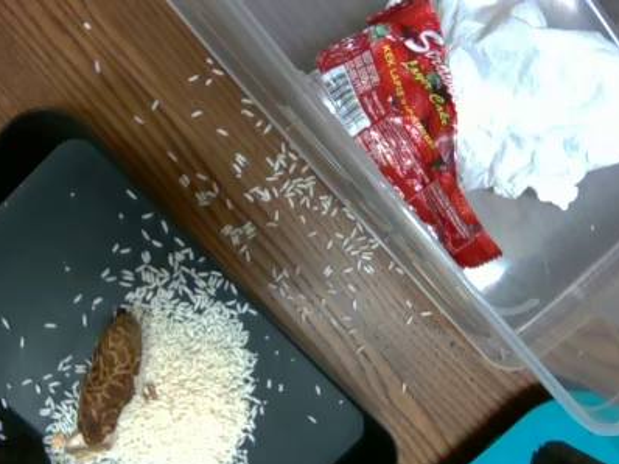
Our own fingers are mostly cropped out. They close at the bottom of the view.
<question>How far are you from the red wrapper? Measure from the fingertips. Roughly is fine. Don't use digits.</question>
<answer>twenty-one centimetres</answer>
